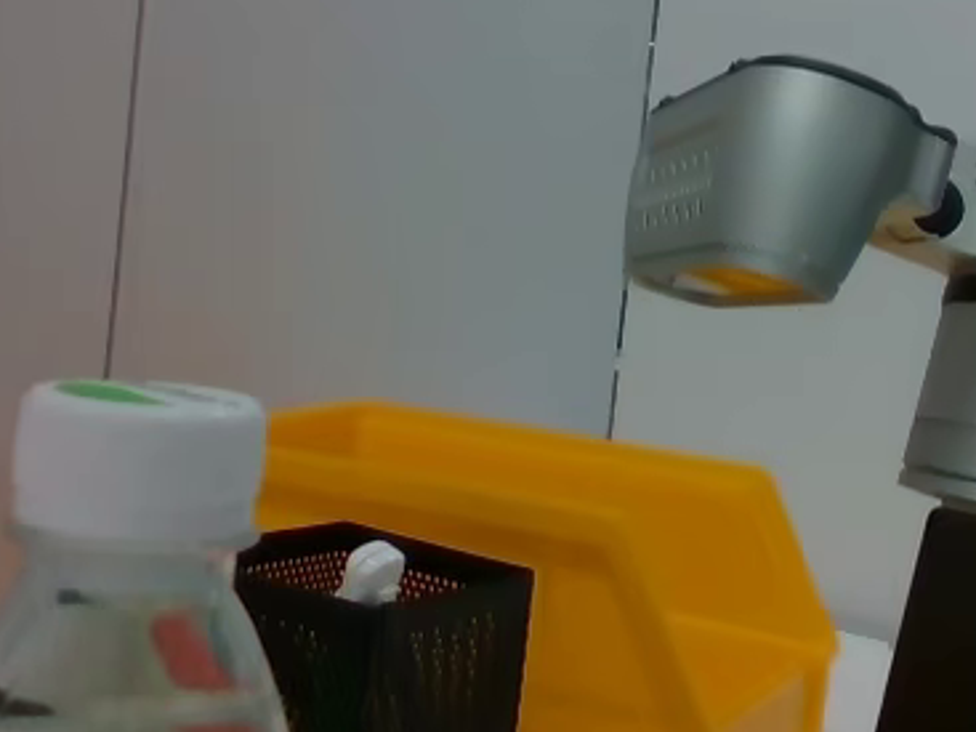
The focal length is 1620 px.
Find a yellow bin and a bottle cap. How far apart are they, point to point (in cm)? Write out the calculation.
Yellow bin: at (647, 709), depth ≈ 48.9 cm
Bottle cap: at (115, 461), depth ≈ 21.1 cm
Difference in the image plane ≈ 13.0 cm
Depth difference = 48.9 - 21.1 = 27.8 cm
Total distance = √(difference in the image plane² + depth difference²) = √(13.0² + 27.8²) = 30.7 cm
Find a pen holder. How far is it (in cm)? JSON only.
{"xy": [400, 693], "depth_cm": 40.5}
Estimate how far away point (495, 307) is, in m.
0.839
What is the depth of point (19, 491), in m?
0.217
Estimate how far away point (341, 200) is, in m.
0.719
